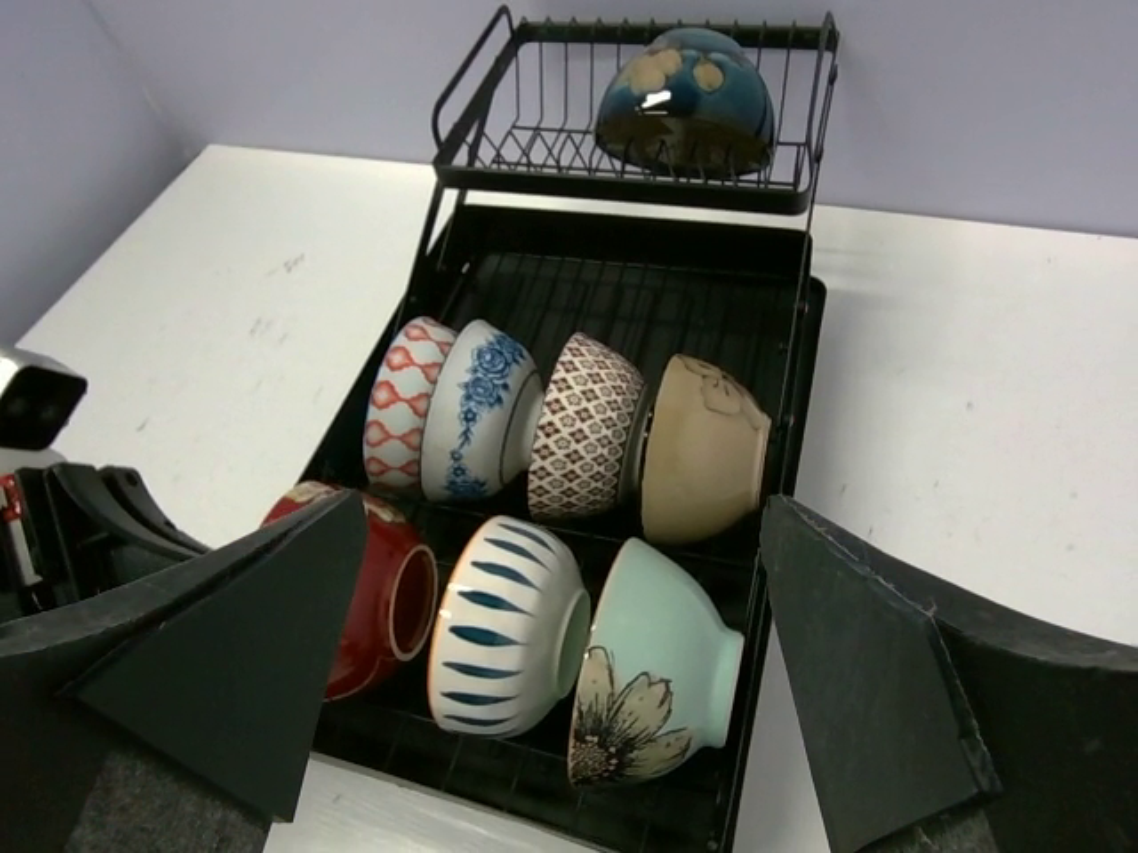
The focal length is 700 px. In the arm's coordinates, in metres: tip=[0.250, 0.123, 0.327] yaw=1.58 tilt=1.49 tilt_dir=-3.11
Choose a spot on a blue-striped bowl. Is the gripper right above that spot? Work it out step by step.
Blue-striped bowl: pixel (511, 626)
Spot straight below the gripper: (643, 707)
Offset right in the image ≈ -0.058 m
Offset up in the image ≈ 0.036 m
Image right, in the arm's axes = (cos(yaw), sin(yaw)) = (cos(1.58), sin(1.58)) = (-0.009, 1.000)
Image up, in the arm's axes = (-sin(yaw), cos(yaw)) = (-1.000, -0.009)
Move = offset right × image right + offset up × image up = -0.058 × (-0.009, 1.000) + 0.036 × (-1.000, -0.009) = (-0.035, -0.058) m
Goal = tip + move = (0.250, 0.123) + (-0.035, -0.058) = (0.215, 0.065) m
Length of the move = √((-0.035)² + (-0.058)²) = 0.068 m
Lined up (within 0.02 m)? 0.068 ≥ 0.02, so no
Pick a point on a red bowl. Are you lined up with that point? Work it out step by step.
Red bowl: pixel (388, 621)
Spot straight below the gripper: (643, 707)
Offset right in the image ≈ -0.127 m
Offset up in the image ≈ 0.048 m
Image right, in the arm's axes = (cos(yaw), sin(yaw)) = (cos(1.58), sin(1.58)) = (-0.009, 1.000)
Image up, in the arm's axes = (-sin(yaw), cos(yaw)) = (-1.000, -0.009)
Move = offset right × image right + offset up × image up = -0.127 × (-0.009, 1.000) + 0.048 × (-1.000, -0.009) = (-0.047, -0.127) m
Goal = tip + move = (0.250, 0.123) + (-0.047, -0.127) = (0.203, -0.004) m
Length of the move = √((-0.047)² + (-0.127)²) = 0.135 m
Lined up (within 0.02 m)? 0.135 ≥ 0.02, so no
